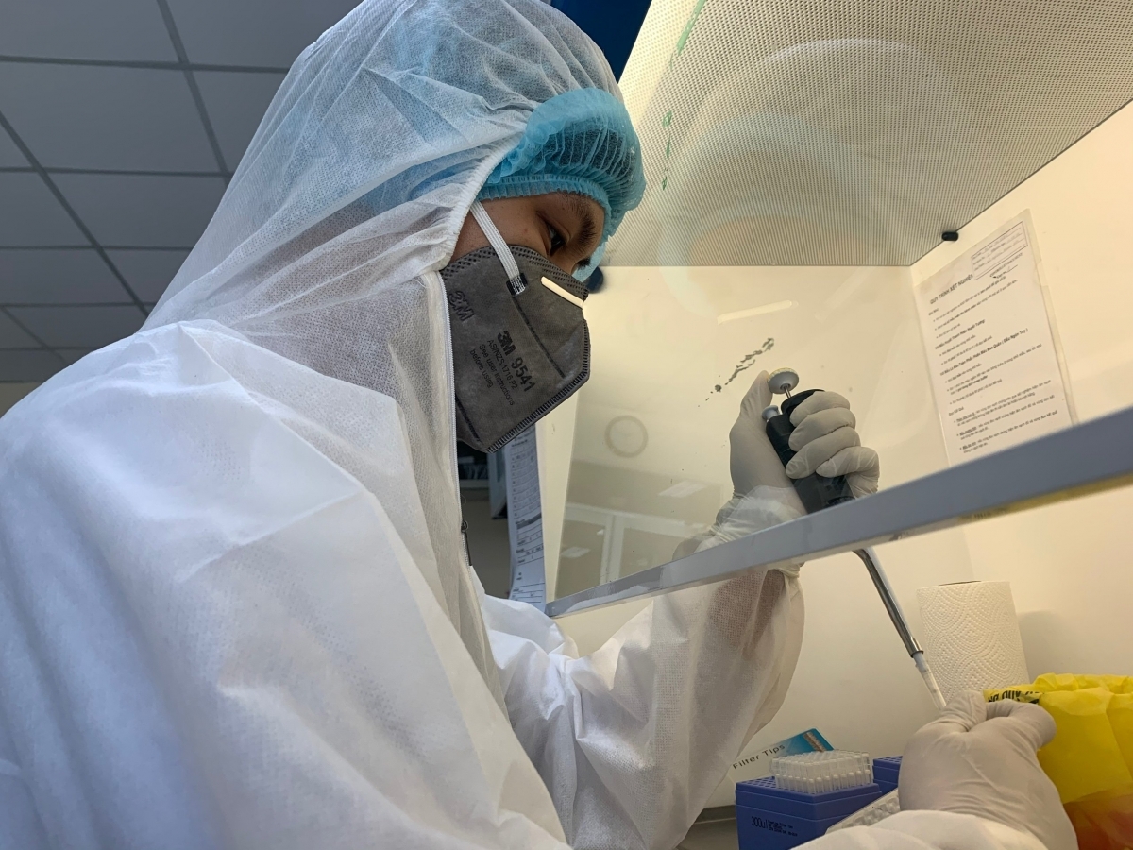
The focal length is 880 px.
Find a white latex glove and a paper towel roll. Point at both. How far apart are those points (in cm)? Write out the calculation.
White latex glove: at (808, 441), depth ≈ 76.7 cm
Paper towel roll: at (972, 636), depth ≈ 85.3 cm
Offset across the image ≈ 26.3 cm
Depth offset = 85.3 − 76.7 = 8.6 cm
Total distance = √(offset across the image² + depth offset²) = √(26.3² + 8.6²) = 27.7 cm
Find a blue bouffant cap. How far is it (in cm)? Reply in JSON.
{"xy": [576, 155], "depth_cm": 92.9}
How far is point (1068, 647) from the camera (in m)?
0.800
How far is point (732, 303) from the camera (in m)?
0.935
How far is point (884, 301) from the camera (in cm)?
73.9
